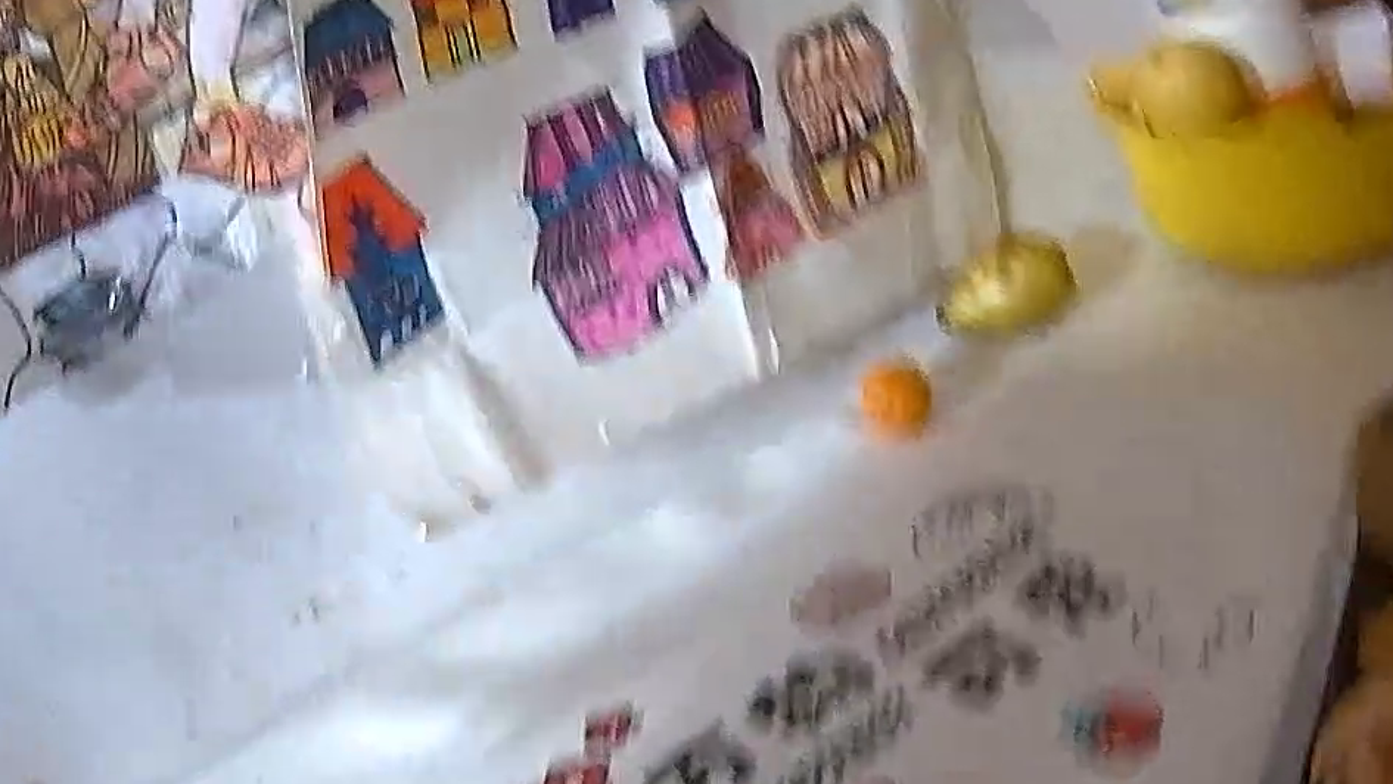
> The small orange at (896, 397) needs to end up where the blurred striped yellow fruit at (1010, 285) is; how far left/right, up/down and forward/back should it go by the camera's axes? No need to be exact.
right: 6 centimeters, up: 6 centimeters and forward: 4 centimeters
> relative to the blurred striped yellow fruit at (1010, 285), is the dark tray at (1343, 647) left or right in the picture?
right
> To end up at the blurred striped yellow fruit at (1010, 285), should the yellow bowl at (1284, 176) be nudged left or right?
left
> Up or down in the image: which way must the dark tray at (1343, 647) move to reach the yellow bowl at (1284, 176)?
up
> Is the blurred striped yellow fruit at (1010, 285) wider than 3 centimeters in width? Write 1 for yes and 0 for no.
1
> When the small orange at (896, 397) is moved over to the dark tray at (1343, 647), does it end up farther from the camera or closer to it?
closer
